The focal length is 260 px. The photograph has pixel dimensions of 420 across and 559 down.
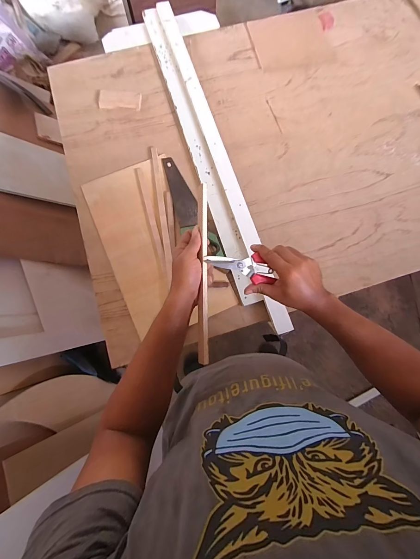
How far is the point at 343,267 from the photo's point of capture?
2.754 ft

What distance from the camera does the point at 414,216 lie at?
85.8 centimetres

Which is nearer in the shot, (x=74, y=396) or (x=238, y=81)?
(x=238, y=81)

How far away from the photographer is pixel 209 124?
3.030 ft

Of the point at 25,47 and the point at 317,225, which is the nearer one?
the point at 317,225

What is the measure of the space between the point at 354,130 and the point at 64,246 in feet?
4.63

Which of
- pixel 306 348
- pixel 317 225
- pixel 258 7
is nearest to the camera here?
pixel 317 225

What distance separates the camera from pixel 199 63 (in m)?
1.02

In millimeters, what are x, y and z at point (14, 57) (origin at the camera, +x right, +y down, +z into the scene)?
(-1148, -1306, 1536)

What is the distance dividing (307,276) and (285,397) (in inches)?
7.75

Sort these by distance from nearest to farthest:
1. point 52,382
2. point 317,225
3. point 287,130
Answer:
point 317,225 < point 287,130 < point 52,382

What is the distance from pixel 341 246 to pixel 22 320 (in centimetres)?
129.1

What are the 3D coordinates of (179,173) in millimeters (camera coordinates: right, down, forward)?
(-108, -370, 917)

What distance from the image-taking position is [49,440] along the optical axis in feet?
3.31

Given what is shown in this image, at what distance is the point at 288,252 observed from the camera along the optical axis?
0.46 meters

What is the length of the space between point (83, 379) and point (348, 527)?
125.9 centimetres

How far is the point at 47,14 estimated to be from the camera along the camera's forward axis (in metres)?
1.60

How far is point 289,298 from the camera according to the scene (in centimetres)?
46.2

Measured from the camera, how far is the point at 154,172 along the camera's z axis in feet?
2.97

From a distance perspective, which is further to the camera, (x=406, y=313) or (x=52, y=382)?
(x=406, y=313)

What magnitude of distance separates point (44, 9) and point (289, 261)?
2278mm

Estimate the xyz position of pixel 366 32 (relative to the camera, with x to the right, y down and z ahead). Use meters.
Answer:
(0.621, -0.983, 1.040)

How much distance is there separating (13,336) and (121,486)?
1076mm
